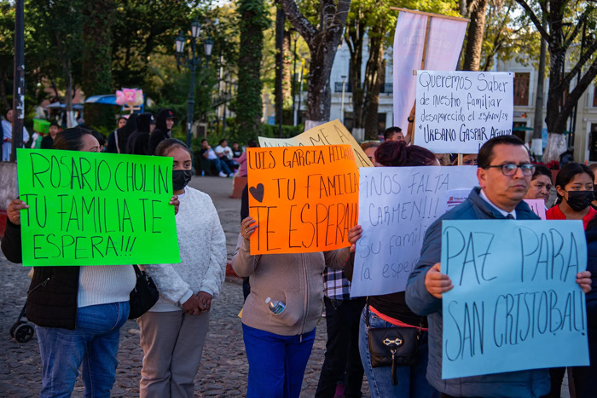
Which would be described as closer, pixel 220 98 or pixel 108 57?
pixel 108 57

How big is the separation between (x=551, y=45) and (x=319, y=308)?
18.1 m

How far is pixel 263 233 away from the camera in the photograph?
3492mm

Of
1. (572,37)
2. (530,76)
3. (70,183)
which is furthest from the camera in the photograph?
(530,76)

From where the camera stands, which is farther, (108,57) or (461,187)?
(108,57)

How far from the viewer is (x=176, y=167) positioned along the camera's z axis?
392cm

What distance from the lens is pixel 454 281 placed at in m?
2.59

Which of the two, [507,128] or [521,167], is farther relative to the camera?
[507,128]

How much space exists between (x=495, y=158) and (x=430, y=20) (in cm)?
383

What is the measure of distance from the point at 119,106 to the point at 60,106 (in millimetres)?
13715

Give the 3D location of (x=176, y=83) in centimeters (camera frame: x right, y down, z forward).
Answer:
(-595, -560, 3275)

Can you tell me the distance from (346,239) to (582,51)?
762 inches

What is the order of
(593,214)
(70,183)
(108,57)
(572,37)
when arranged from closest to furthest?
(70,183), (593,214), (572,37), (108,57)

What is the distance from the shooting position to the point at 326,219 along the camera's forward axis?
3615 mm

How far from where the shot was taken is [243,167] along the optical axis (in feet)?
54.8

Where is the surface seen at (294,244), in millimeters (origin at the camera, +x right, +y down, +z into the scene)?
(-20, 236, 3525)

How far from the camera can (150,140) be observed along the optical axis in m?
8.38

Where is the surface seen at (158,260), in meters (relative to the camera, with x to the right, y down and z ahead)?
(-0.75, 0.33, 3.59)

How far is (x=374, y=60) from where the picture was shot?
30.9 m

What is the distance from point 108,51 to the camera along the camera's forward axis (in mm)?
27453

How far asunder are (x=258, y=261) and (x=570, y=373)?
7.16 feet

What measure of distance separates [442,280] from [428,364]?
0.60 meters

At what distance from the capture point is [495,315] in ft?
8.79
